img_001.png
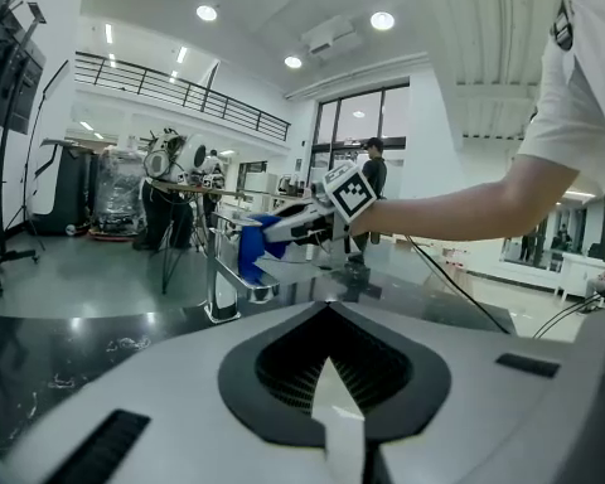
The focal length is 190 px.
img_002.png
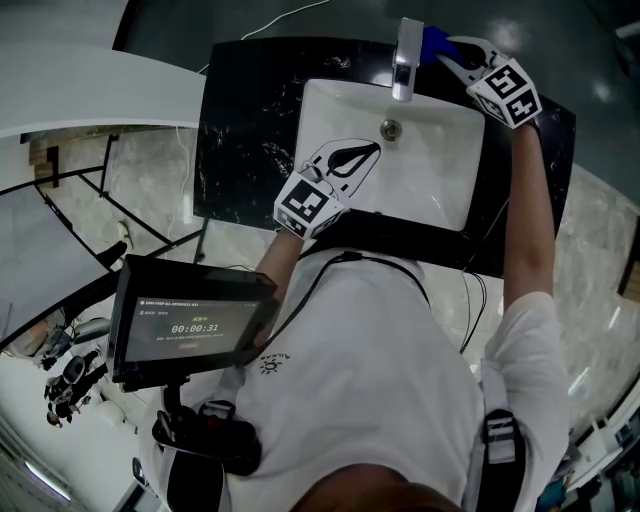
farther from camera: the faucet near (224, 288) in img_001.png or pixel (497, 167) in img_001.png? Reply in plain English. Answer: Pixel (497, 167) in img_001.png is further away.
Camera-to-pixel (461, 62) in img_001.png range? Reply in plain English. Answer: 1.04 metres, roughly.
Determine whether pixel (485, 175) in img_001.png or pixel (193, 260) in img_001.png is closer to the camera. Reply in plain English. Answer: Pixel (193, 260) in img_001.png sits closer.
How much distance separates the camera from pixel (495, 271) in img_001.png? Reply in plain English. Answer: I'd say 2.72 metres.
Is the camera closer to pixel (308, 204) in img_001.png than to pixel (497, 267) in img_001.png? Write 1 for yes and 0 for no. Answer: 1
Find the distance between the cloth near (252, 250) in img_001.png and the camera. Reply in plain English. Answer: I'd say 0.32 metres.
